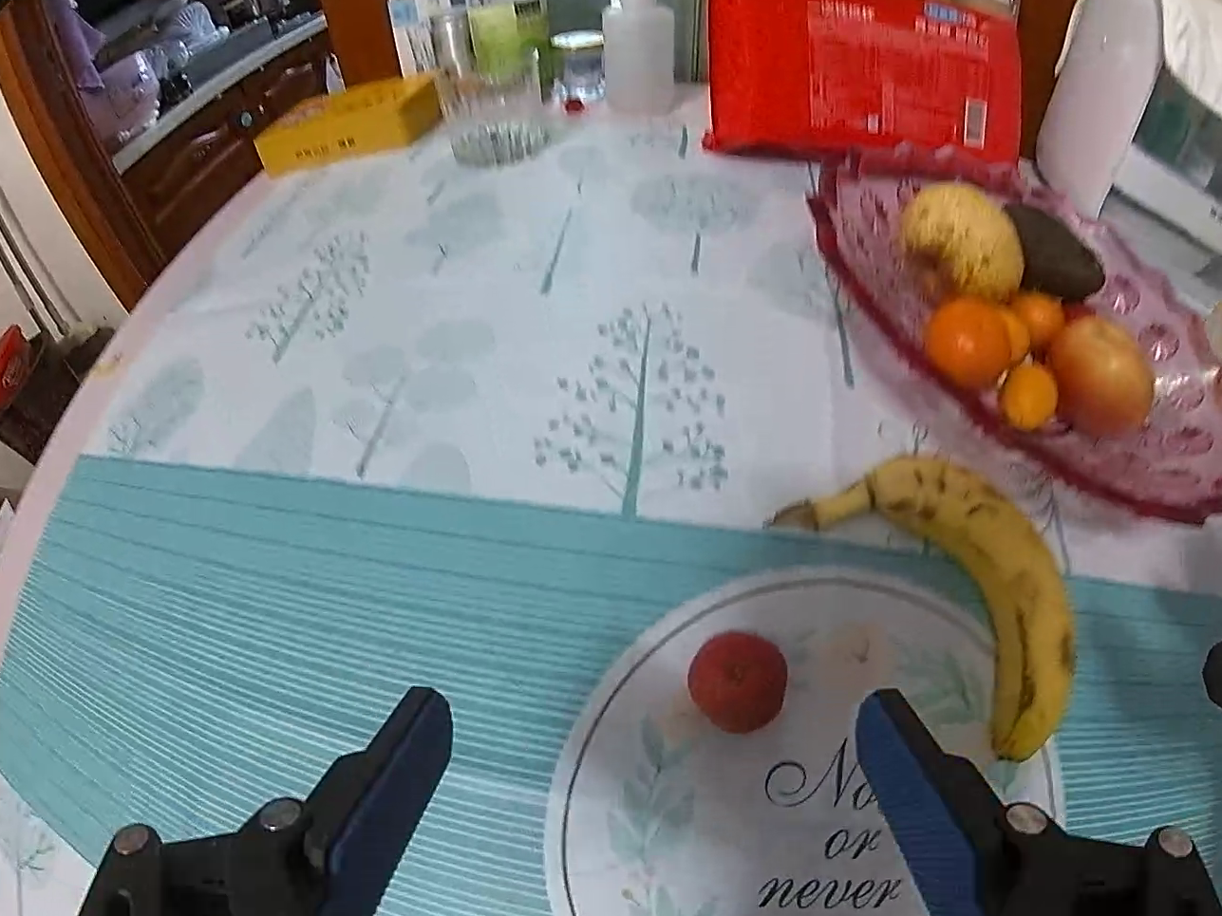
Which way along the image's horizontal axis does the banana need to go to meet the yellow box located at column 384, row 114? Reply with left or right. Left.
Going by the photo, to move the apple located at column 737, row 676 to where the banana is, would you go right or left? Right.
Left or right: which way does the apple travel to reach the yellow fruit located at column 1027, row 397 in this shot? Right.
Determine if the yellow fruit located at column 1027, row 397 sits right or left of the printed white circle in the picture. Right.
